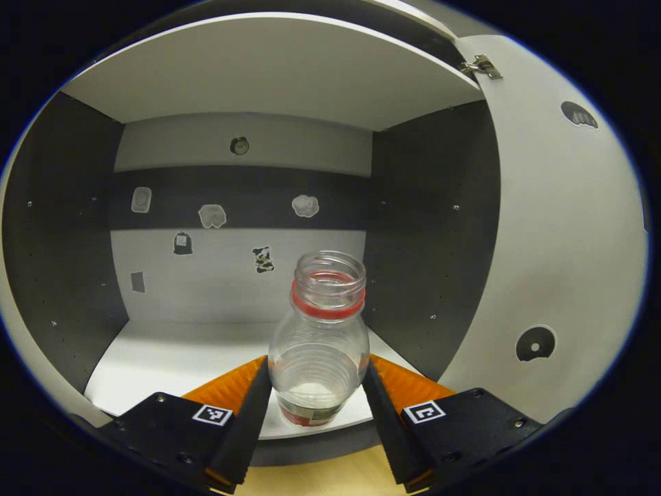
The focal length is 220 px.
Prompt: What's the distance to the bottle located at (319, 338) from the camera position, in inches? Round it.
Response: 4 inches

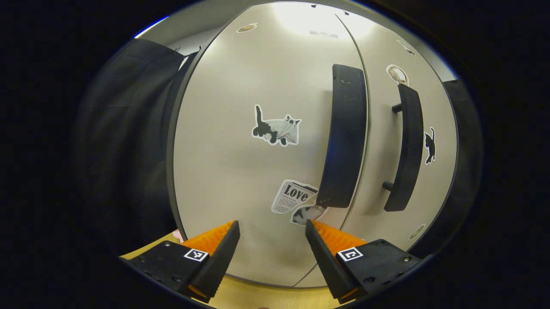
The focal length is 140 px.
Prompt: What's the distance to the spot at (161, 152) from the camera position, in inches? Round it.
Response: 25 inches

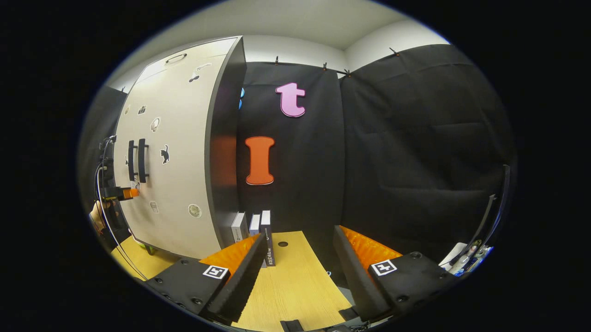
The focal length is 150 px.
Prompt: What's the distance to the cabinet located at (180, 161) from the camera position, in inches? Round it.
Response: 13 inches

